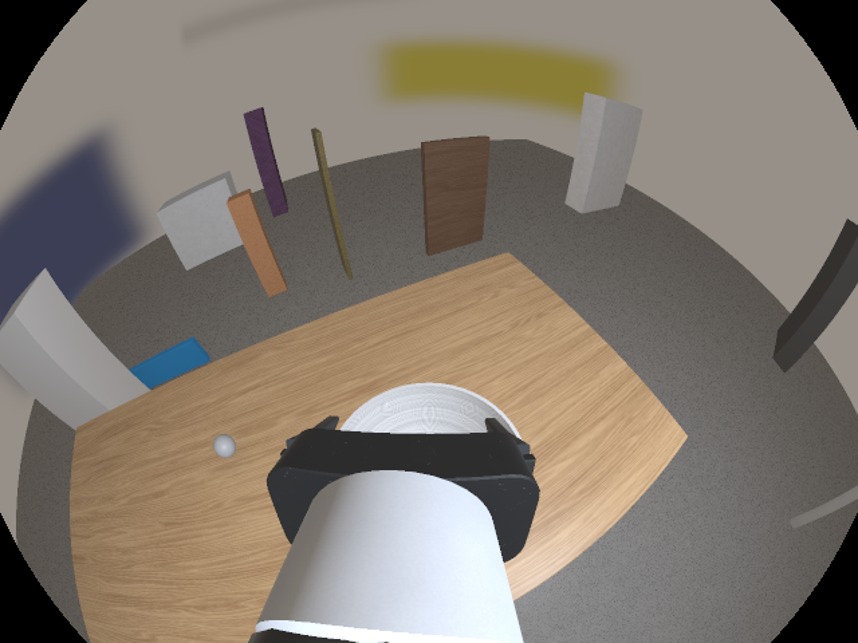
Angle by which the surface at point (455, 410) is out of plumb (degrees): 33 deg
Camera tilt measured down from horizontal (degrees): 48 deg
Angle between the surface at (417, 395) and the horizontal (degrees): 65 deg
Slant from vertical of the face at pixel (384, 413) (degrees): 30 deg
